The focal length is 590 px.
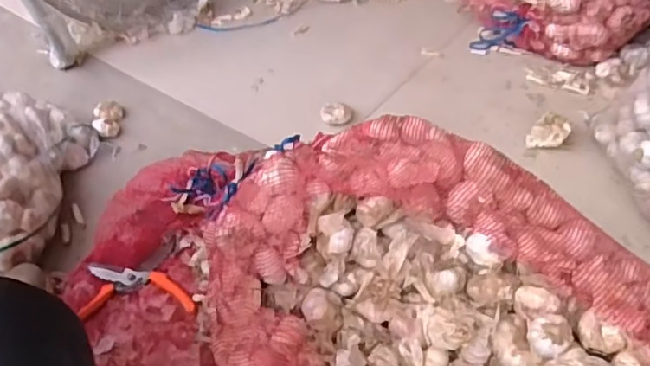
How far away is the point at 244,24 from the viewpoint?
147.5cm

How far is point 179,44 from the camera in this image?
1.454m

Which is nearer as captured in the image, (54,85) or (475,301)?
(475,301)

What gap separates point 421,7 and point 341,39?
21.8 centimetres

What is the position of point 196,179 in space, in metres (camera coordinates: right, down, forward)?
(-0.205, -0.004, 0.954)

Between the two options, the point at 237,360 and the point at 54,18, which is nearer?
the point at 237,360

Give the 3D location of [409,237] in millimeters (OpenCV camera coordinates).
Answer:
(102, 66, 694)

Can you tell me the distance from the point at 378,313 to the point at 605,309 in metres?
0.251

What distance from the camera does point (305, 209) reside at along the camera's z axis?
0.710 m

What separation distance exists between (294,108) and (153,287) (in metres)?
0.485

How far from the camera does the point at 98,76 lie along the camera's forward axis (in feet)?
4.465

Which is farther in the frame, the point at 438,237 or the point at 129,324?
the point at 129,324

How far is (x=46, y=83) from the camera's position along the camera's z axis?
4.443ft

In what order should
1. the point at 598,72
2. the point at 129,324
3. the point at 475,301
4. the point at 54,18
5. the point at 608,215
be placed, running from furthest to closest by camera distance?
the point at 54,18, the point at 598,72, the point at 608,215, the point at 129,324, the point at 475,301

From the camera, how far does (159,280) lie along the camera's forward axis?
89.9 cm

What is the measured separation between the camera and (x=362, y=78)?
126.0cm

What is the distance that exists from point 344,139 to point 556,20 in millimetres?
620

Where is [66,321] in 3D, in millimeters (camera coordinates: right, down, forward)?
(-188, 101, 428)

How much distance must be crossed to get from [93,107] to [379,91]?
0.598 metres

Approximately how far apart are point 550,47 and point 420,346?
0.767m

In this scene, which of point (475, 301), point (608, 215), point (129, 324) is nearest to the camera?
point (475, 301)

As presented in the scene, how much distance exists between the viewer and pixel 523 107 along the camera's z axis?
1.132 meters

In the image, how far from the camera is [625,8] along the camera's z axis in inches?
42.39
